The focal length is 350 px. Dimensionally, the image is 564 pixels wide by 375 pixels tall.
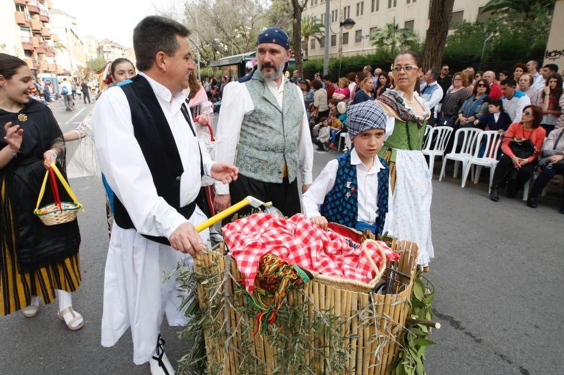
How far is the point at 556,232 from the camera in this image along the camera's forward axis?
189 inches

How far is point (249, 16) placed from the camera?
3568 cm

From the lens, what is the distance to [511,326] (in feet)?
9.65

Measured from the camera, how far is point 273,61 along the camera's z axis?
9.05 feet

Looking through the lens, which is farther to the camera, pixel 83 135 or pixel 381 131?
pixel 83 135

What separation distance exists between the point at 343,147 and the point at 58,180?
337 inches

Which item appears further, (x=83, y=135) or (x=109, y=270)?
(x=83, y=135)

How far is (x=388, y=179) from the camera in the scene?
8.67 ft

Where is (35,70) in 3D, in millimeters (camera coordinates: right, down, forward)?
(-33860, -16090, 48505)

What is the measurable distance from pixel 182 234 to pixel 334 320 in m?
0.76

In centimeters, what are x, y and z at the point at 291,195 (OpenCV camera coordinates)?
(8, 7, 307)

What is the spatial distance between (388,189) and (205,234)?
1.36 m

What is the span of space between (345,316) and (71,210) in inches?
90.2

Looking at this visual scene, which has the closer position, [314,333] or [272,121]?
[314,333]

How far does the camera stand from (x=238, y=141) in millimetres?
2847

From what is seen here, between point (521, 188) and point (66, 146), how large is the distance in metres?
7.25

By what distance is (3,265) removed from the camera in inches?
107

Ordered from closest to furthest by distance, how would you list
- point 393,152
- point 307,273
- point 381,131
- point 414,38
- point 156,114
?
point 307,273 < point 156,114 < point 381,131 < point 393,152 < point 414,38

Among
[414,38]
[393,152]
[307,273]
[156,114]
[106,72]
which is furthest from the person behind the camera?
[414,38]

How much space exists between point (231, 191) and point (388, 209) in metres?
1.24

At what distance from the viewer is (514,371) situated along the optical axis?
248 cm

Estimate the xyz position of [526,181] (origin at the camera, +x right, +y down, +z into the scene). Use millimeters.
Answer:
(4214, -96, 6085)

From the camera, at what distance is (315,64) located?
3225cm
